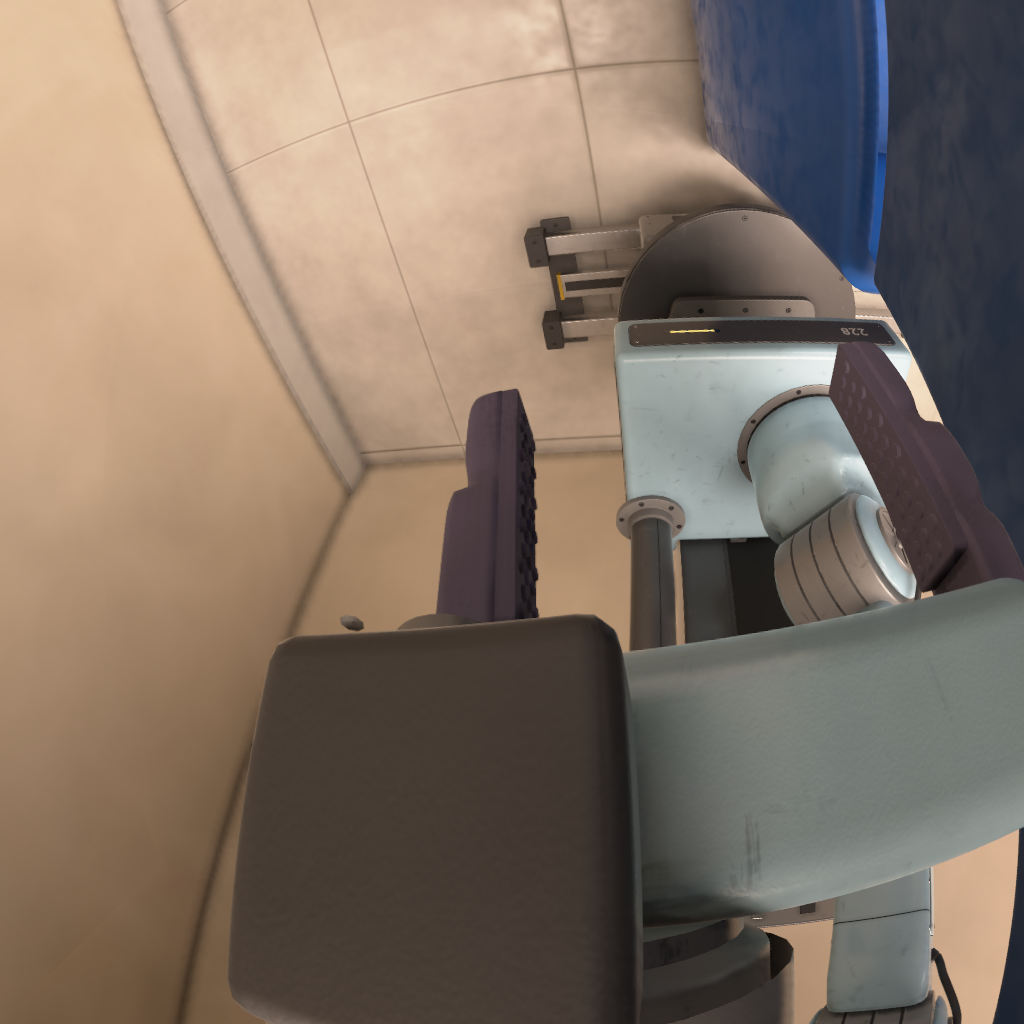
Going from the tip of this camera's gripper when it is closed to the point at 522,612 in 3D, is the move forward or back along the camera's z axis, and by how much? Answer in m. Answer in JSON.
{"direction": "back", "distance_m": 0.036}

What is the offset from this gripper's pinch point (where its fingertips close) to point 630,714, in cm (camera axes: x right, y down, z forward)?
(0.6, 4.0, -7.5)

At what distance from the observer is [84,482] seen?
653 mm

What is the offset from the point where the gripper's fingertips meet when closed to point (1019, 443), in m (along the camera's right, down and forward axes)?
(0.197, -0.005, 0.018)

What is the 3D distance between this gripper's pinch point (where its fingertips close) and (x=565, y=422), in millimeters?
1249

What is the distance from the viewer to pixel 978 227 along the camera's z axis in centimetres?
14.6

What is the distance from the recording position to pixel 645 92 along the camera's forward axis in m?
0.703

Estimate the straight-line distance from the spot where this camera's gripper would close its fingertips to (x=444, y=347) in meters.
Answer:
1.170

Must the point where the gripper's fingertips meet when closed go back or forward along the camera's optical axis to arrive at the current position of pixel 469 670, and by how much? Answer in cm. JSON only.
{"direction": "back", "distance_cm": 8.0}

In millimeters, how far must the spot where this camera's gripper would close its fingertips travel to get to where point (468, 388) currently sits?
1224

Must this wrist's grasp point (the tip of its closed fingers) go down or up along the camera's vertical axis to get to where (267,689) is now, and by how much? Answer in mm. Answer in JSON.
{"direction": "down", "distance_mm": 38}

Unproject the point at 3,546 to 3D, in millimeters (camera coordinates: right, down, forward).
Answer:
(-739, 50, 498)

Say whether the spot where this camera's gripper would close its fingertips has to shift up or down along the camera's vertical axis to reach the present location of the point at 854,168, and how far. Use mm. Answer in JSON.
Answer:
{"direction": "up", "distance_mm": 237}

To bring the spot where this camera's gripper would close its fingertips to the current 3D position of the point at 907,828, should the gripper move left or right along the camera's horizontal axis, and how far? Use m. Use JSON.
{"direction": "right", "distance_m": 0.036}

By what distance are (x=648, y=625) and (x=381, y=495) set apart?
42.64 inches

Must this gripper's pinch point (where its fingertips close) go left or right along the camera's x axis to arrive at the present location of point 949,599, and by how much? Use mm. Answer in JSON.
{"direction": "right", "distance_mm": 51}

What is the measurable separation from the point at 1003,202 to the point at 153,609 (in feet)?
3.738

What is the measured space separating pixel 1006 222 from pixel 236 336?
1247 mm

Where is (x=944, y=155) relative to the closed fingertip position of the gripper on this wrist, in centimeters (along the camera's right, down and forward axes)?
(22.4, -16.5, 4.3)

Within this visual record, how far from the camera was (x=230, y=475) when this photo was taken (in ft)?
3.331
